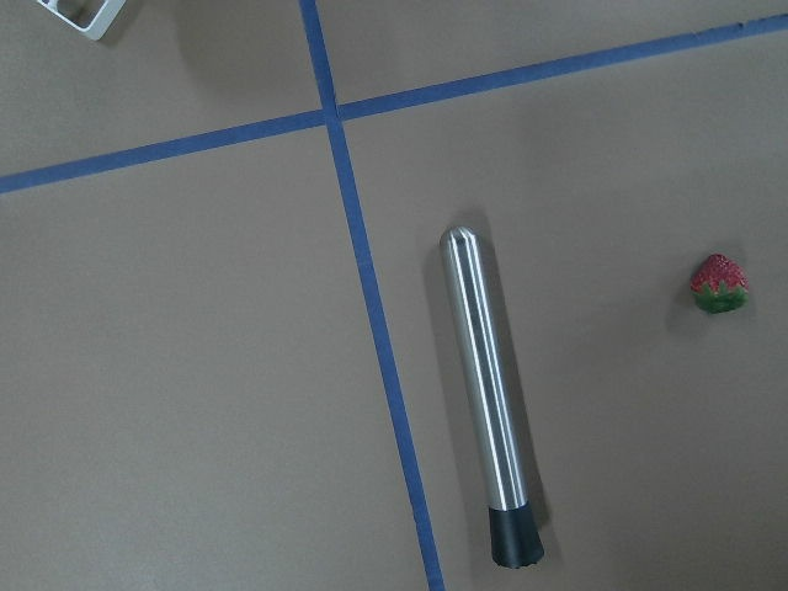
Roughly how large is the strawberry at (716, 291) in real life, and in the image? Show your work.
Actual size ≈ 3.4 cm
Edge pixels: (703, 309), (738, 264)
Size in pixels = √((738 − 703)² + (309 − 264)²) = 57 px
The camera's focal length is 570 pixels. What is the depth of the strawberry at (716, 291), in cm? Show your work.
Distance from the camera = focal length × actual size ÷ size in pixels = 570 × 3.4 ÷ 57 = 34.0 cm
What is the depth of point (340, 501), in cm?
36.4
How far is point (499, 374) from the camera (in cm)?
34.9
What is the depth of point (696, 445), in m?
0.37
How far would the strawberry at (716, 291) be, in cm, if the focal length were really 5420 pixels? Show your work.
Distance from the camera = focal length × actual size ÷ size in pixels = 5420 × 3.4 ÷ 57 = 323.3 cm
